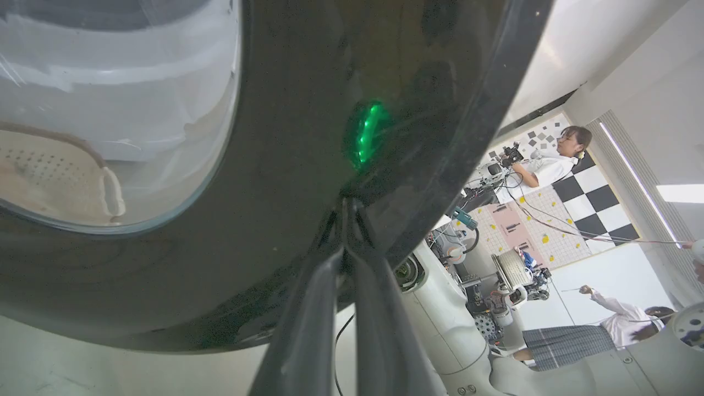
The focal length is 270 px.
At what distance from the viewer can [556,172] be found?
8.205 ft

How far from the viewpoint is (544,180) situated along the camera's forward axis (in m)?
2.506

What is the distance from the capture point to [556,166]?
2475 millimetres
